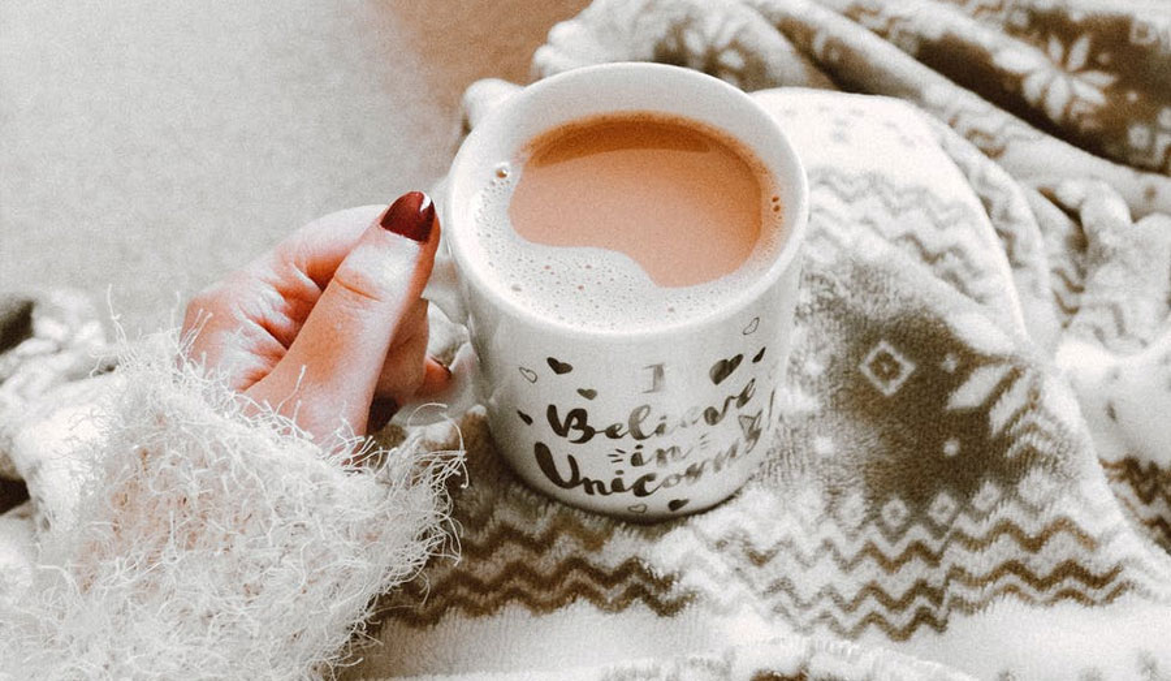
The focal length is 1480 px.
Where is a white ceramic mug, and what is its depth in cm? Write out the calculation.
Location: (627, 379)
Edge pixels: (600, 67), (647, 516)
Size in pixels = sqrt((647 - 600)^2 + (516 - 67)^2) = 451 px
Physical size ≈ 10.5 cm
Depth = focal length * physical size / size in pixels = 1480 * 10.5 / 451 = 34.5 cm
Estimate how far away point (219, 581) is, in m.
0.33
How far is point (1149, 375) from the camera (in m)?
0.42
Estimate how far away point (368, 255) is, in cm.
34.8
